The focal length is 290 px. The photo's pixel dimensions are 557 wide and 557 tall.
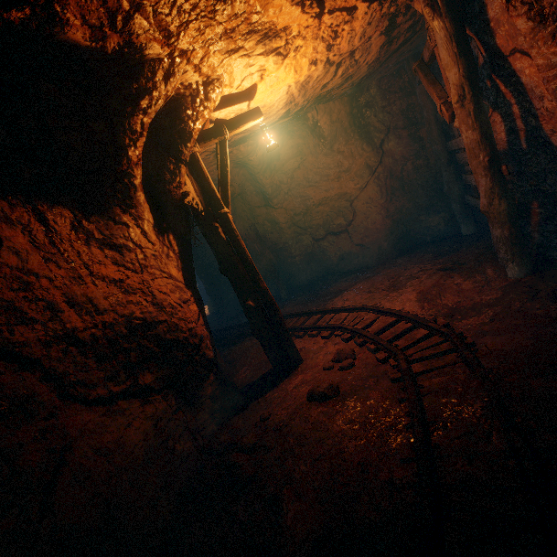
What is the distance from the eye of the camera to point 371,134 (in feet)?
26.5

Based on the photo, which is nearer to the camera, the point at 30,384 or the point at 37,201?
the point at 30,384

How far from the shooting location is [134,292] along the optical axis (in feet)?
11.8

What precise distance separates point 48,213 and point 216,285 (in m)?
8.11

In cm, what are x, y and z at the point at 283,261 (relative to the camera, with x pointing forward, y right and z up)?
(1028, 16, 60)

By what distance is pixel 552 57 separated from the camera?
2765 mm

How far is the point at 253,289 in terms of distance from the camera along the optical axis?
4.98 metres

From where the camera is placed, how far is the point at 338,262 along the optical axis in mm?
9641

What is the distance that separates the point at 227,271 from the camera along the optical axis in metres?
4.84

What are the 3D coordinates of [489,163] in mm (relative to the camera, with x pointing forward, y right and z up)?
(4312, 3092, 1684)

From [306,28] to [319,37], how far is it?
1.04ft

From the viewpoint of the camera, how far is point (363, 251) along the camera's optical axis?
8958 mm

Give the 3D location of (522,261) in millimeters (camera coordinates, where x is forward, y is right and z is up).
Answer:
(4599, 3834, 270)

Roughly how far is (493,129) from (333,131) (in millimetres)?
3845

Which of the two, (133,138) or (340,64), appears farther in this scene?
(340,64)

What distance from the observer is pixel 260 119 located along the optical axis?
492cm

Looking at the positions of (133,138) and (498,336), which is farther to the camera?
(498,336)

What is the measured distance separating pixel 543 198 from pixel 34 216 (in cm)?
678

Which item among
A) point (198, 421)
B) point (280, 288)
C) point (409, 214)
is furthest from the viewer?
point (280, 288)

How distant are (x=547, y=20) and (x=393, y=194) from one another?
18.8 ft

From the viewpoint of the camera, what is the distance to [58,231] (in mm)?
3076

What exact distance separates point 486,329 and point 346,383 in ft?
6.76

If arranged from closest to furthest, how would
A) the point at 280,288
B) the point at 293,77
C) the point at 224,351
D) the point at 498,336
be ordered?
the point at 498,336 < the point at 293,77 < the point at 224,351 < the point at 280,288
